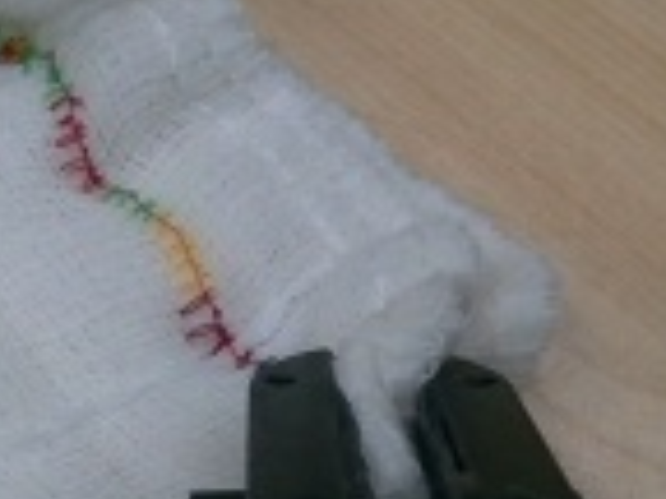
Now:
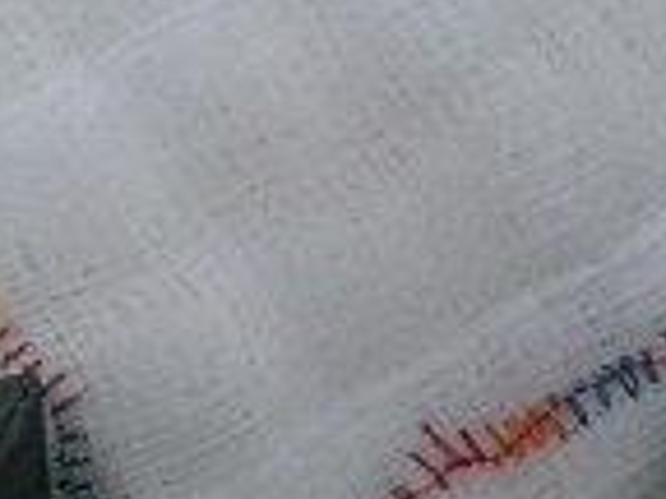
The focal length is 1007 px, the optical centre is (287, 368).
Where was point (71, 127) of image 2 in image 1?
out of view
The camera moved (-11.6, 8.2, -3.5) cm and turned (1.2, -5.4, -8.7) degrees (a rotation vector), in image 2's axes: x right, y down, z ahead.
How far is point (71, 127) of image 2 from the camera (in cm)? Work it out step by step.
In image 1: out of view, so can't triangulate
Estimated depth ≈ 10.4 cm
